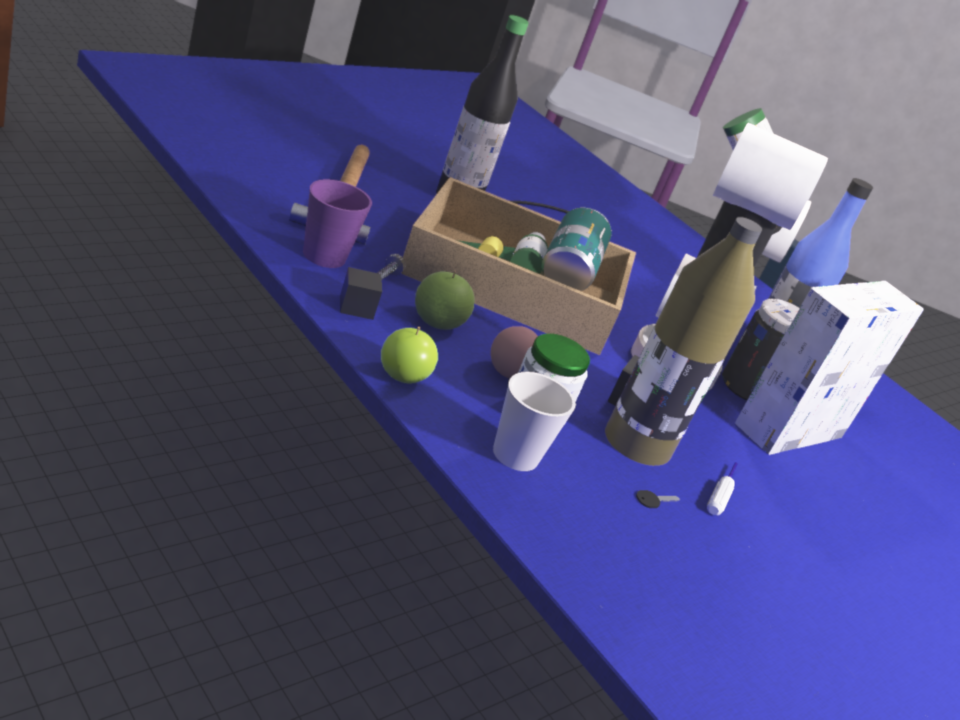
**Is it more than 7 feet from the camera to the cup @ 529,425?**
no

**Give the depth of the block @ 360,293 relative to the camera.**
4.4 feet

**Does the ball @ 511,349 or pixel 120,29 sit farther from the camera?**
pixel 120,29

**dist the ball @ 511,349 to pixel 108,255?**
4.9 feet

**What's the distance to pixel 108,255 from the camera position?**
8.2 feet

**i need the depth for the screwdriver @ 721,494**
4.1 feet

